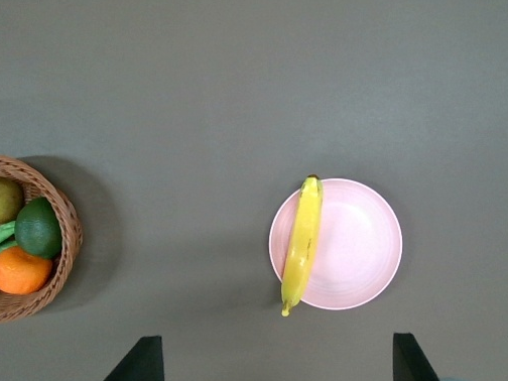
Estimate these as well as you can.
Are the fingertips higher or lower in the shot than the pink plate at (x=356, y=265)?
Lower.

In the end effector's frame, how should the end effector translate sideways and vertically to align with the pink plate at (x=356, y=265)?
9.5 centimetres to the right, 9.1 centimetres down.

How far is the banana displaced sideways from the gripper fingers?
1.3 centimetres to the right.

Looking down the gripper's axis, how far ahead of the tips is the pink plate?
42.3 centimetres.

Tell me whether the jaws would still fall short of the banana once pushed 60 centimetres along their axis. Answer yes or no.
No.

